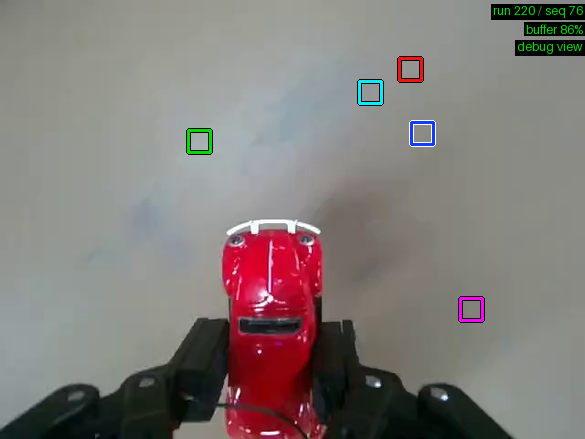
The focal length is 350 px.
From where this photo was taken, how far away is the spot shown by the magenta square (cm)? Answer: 42.3
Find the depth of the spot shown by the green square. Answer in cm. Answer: 38.3
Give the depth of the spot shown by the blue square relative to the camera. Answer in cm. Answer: 38.3
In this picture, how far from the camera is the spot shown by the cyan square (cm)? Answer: 37.5
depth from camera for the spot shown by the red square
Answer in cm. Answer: 37.0
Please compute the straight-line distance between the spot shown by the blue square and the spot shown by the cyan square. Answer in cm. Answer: 7.2
